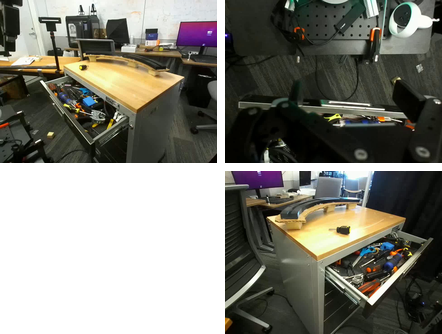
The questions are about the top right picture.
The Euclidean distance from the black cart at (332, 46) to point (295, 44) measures 11.6cm.
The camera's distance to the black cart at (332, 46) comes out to 52.1cm.
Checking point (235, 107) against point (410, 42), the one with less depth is point (410, 42).
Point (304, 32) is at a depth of 47.7cm.
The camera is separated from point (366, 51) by 53.9cm.
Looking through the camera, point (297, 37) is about 47.1cm away.
